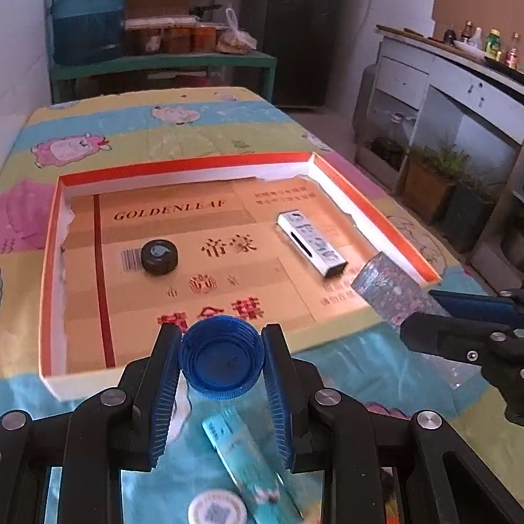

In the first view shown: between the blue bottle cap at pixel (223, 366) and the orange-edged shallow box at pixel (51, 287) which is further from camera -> the orange-edged shallow box
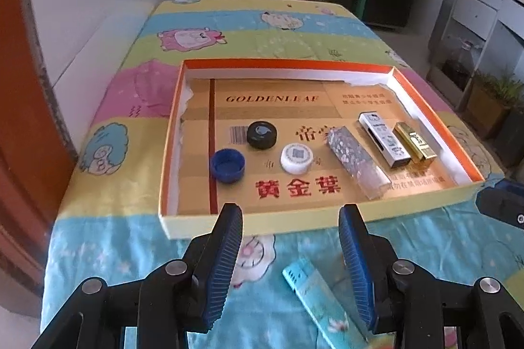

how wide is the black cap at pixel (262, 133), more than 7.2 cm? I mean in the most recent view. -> no
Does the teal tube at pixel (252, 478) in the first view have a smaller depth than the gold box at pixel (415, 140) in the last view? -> yes
